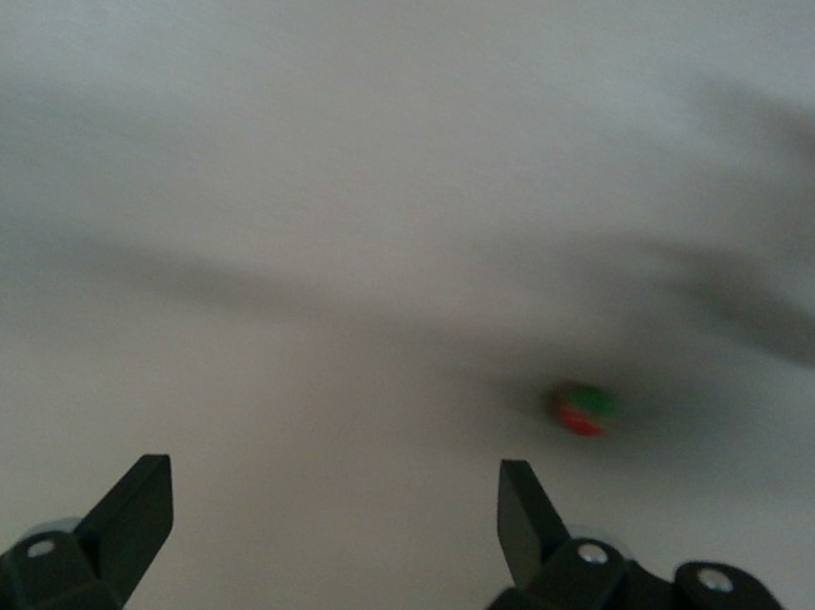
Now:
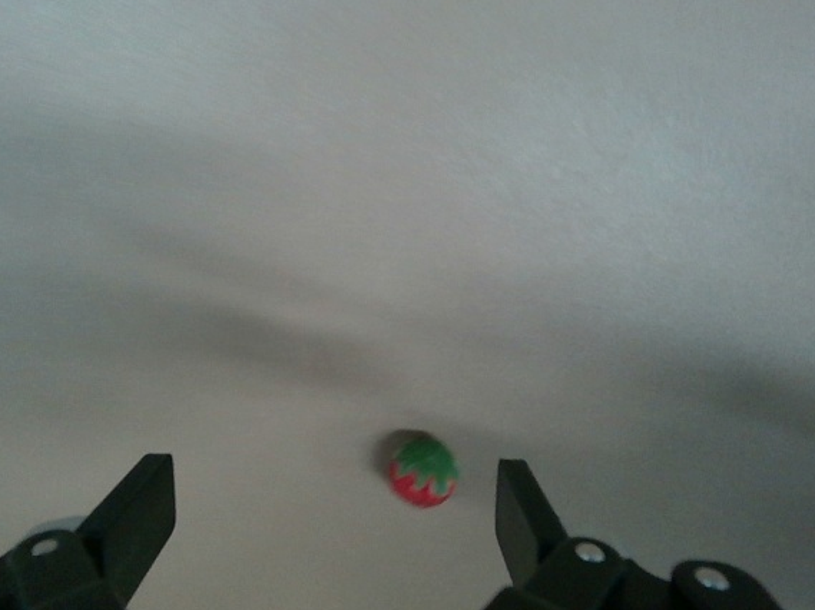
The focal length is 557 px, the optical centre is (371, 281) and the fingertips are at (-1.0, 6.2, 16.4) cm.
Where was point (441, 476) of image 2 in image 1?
[596, 412]
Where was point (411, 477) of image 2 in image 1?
[575, 412]
